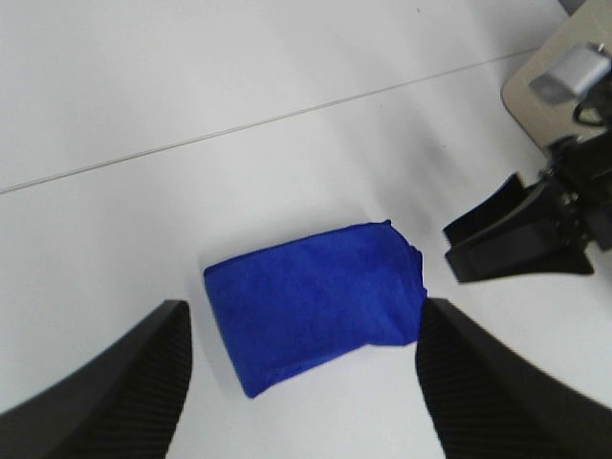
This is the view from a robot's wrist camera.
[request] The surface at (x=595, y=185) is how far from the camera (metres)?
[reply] The distance between the lens and the surface at (x=595, y=185) is 0.29 metres.
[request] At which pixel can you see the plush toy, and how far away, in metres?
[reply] I don't see the plush toy anywhere in the frame.
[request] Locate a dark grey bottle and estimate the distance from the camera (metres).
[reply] I can't see the dark grey bottle here.
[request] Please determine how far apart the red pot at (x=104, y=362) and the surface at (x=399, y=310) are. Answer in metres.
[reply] I can't tell, because I don't see any red pot.
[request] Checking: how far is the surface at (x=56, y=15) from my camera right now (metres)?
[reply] The surface at (x=56, y=15) has a depth from the camera of 0.44 metres.
